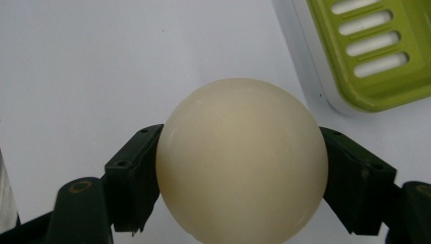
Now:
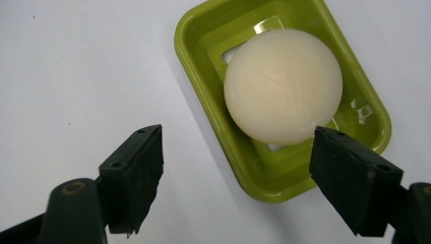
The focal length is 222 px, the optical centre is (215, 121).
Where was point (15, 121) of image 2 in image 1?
[108, 22]
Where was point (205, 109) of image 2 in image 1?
[319, 19]
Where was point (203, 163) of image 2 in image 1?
[289, 83]
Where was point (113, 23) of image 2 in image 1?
out of view
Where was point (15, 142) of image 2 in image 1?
[105, 42]
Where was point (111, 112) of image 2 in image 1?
[205, 25]
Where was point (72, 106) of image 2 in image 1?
[167, 15]
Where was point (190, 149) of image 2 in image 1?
[278, 70]
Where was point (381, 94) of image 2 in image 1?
out of view
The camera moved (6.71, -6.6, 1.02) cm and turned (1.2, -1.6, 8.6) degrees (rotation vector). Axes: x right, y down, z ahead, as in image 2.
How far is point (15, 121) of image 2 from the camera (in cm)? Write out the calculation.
Same point in image 1: (108, 22)
Lens distortion: small
With the camera's turn undone = (108, 22) rotated by (-1.2, 1.6, -8.6) degrees = (103, 45)
Parallax in x = 103 − 15 = 88 px
Pixels from centre = 103 − 215 = -112 px
Depth = (focal length × move right − pixels from centre × move ahead) ÷ parallax = (222 × 6.71 − (-112) × 1.02) ÷ 88 = (1489.62 − (-114.24)) ÷ 88 = 1603.86 ÷ 88 = 18.2 cm
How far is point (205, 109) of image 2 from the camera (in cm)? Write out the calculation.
Same point in image 1: (319, 19)
Lens distortion: small
With the camera's turn undone = (319, 19) rotated by (-1.2, 1.6, -8.6) degrees = (309, 8)
Parallax in x = 309 − 205 = 104 px
Pixels from centre = 309 − 215 = 94 px
Depth = (focal length × move right − pixels from centre × move ahead) ÷ parallax = (222 × 6.71 − 94 × 1.02) ÷ 104 = (1489.62 − 95.88) ÷ 104 = 1393.74 ÷ 104 = 13.4 cm
